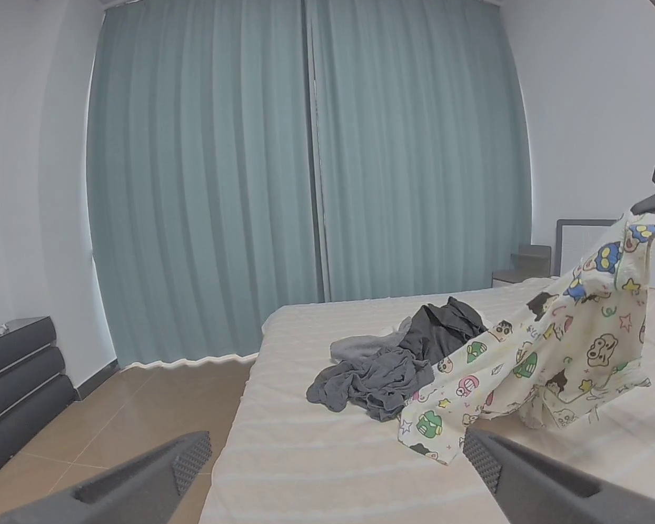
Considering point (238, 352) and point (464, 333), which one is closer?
point (464, 333)

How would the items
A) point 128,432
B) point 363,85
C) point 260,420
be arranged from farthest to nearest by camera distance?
1. point 363,85
2. point 128,432
3. point 260,420

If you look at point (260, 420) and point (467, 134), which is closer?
point (260, 420)

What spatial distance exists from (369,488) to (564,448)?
35.6 cm

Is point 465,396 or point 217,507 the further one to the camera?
point 465,396

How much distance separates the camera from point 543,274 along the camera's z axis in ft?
5.728

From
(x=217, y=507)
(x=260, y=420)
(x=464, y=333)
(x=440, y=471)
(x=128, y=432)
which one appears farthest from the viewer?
(x=128, y=432)

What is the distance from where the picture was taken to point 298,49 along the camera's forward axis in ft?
5.321

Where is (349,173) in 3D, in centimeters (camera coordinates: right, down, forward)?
(13.7, -56.9, 172.6)

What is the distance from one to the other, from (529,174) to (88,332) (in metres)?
3.472

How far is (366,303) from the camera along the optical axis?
1.446m

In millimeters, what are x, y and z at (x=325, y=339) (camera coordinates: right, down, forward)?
(-10, 283, 972)

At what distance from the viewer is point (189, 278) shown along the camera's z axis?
168.8 cm

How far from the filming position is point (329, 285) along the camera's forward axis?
5.792 ft

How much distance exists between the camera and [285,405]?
56.6 centimetres

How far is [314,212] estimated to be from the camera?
1721 mm

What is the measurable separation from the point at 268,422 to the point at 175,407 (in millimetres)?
1067

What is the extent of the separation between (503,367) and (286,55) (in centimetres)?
207.8

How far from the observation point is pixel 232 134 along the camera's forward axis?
1632mm

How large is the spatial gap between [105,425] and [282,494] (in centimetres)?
135.7

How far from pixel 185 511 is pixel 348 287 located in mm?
1474

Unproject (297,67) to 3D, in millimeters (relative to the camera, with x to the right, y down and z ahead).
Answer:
(-201, -1303, 1632)

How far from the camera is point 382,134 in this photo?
1.727 meters
